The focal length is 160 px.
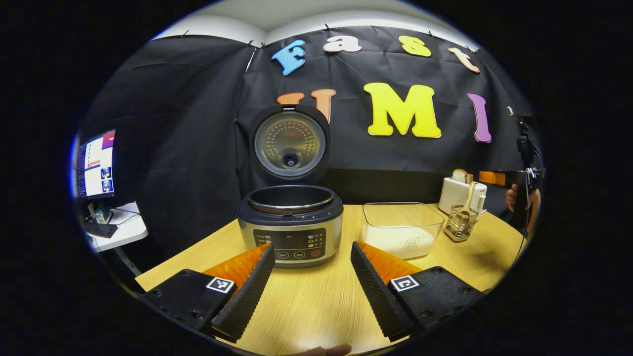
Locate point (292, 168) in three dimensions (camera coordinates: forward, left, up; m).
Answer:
(0.413, 0.062, 0.033)

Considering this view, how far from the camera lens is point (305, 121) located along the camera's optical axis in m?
0.360

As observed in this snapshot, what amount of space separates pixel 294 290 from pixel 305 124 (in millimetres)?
405

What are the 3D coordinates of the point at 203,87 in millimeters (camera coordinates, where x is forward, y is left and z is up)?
(525, 606, 567)

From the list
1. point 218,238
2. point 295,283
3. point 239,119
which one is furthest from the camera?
point 239,119

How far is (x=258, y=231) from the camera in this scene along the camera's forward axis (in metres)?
0.218

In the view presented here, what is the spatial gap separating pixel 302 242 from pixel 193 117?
32.02 inches

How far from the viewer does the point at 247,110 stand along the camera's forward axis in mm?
705

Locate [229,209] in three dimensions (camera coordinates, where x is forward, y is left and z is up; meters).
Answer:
(0.743, 0.470, -0.185)

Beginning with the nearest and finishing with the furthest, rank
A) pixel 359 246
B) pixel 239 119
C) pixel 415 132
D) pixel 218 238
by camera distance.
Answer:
pixel 359 246 < pixel 218 238 < pixel 415 132 < pixel 239 119

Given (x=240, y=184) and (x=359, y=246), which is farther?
(x=240, y=184)

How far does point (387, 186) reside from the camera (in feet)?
1.947

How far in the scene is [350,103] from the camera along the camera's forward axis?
1.873 ft

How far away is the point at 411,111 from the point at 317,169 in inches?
18.23

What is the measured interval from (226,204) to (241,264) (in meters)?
0.768

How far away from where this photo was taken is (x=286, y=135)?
38.1cm

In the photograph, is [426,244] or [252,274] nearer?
[252,274]

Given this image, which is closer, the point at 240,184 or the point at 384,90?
the point at 384,90

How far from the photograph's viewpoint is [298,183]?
1.359 ft

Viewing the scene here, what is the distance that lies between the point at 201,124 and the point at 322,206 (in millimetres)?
761

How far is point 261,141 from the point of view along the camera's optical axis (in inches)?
14.59

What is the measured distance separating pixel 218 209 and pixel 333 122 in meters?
0.742

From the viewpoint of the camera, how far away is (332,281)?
0.746 feet
